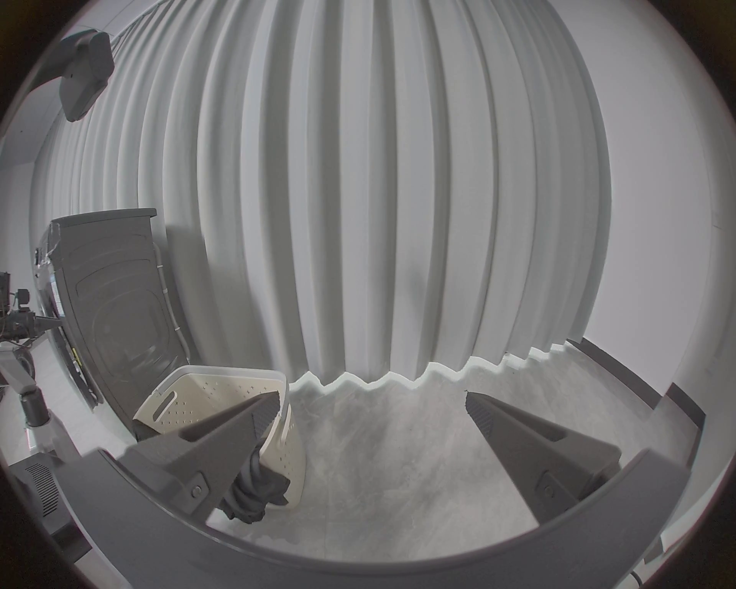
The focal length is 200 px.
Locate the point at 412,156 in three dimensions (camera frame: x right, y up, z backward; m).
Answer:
(0.154, 0.480, -0.602)

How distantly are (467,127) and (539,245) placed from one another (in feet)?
1.960

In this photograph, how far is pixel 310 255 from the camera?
654mm

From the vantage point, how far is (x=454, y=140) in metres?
0.616

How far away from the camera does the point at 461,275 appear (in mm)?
769

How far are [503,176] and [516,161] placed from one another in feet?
0.311

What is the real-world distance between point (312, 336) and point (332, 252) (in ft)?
1.129

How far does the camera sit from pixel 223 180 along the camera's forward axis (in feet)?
1.916

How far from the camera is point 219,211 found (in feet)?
1.997

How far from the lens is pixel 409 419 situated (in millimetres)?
686

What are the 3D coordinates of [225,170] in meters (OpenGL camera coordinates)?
(-0.539, 0.467, -0.579)

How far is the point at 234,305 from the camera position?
2.403 ft

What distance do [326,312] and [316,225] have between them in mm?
320

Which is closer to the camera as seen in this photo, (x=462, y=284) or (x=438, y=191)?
(x=438, y=191)

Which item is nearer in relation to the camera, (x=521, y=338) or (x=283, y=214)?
(x=283, y=214)

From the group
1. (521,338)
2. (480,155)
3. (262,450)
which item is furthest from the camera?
(521,338)

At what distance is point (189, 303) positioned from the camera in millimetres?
682

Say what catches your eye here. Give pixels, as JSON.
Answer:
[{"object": "basket", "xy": [192, 398]}, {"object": "plain wall", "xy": [658, 229]}]
